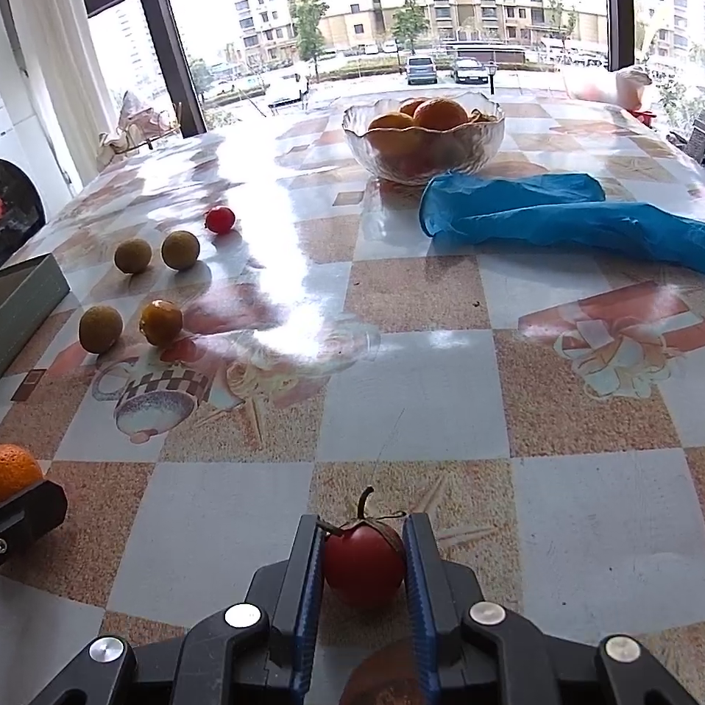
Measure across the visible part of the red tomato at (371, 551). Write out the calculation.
Physical size ≈ 2.2 cm
Edges: (335, 592), (393, 527)
Apparent size = √((393 - 335)² + (592 - 527)²) = 87 px
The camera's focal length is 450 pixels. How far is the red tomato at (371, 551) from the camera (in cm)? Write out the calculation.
Distance from the camera = focal length · physical size / apparent size = 450 · 2.2 / 87 = 11.4 cm
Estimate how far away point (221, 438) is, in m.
0.170
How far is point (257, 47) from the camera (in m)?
2.372
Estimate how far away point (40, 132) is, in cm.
128.4
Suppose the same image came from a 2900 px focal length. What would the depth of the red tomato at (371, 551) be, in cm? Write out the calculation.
Distance from the camera = focal length · physical size / apparent size = 2900 · 2.2 / 87 = 73.3 cm
